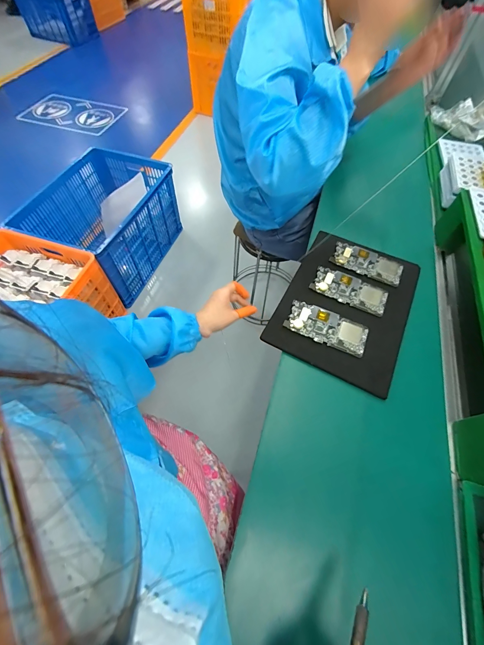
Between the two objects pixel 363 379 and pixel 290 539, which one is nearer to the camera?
pixel 290 539

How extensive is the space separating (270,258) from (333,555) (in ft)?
2.827

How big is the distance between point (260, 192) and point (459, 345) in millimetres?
611

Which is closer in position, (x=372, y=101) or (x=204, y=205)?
(x=372, y=101)

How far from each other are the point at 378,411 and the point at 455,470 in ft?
0.434

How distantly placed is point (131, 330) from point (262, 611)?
432mm

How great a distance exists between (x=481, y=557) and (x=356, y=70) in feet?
2.419

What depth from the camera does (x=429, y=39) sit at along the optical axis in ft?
1.815

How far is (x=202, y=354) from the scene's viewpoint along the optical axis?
124.3 cm

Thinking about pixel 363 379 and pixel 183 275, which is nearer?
pixel 363 379

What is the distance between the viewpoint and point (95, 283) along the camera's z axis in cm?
111.2

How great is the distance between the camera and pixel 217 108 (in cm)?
68.4

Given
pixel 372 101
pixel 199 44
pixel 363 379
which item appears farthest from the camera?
pixel 199 44

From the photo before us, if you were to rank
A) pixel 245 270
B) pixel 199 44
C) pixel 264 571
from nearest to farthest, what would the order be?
pixel 264 571, pixel 245 270, pixel 199 44

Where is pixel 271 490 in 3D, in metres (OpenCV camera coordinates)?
(0.046, 0.263, 0.429)

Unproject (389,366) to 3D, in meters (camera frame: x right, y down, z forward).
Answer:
(0.271, 0.080, 0.502)

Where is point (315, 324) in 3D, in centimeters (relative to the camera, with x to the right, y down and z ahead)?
(14.5, 0.3, 53.9)

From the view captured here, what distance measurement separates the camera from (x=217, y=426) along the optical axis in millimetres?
1045

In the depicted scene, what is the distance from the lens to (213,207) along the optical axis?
7.033ft

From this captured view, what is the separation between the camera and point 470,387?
50.8 cm

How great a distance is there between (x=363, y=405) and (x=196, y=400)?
0.791m

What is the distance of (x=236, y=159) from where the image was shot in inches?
29.19

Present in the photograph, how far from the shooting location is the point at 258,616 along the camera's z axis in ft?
1.130
